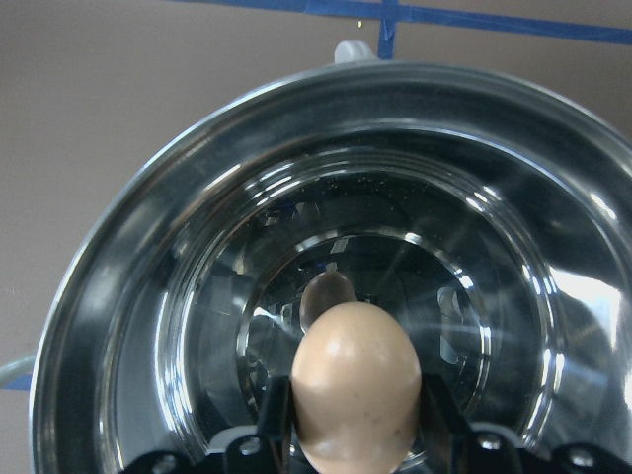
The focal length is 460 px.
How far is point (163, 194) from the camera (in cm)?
15.5
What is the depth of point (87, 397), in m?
0.159
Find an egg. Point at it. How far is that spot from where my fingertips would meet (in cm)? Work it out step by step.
Where the fingertips would meet: pixel (354, 402), depth: about 16.0 cm
Egg: pixel (356, 370), depth: about 15.4 cm
Ahead = object depth - fingertip depth = 15.4 - 16.0 = -0.6 cm
Right of the fingertips: about 0.0 cm
Down from the fingertips: about -1.3 cm
Total distance = sqrt(ahead^2 + right^2 + down^2) = sqrt((-0.6)^2 + 0.0^2 + (-1.3)^2) = 1.4 cm
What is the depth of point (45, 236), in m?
0.275
